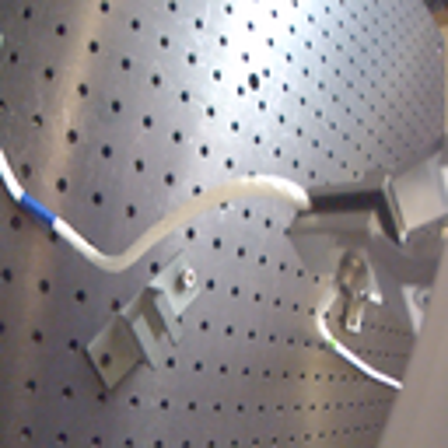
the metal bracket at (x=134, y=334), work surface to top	2.9 cm
